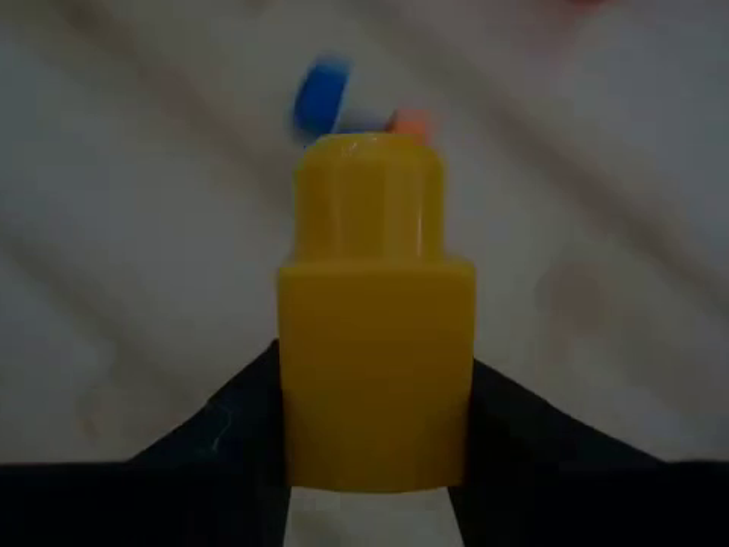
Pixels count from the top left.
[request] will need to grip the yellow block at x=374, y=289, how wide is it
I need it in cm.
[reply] Approx. 3.2cm.
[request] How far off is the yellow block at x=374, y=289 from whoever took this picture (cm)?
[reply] Approx. 8.0cm.
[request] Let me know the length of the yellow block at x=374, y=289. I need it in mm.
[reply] Approx. 60mm.
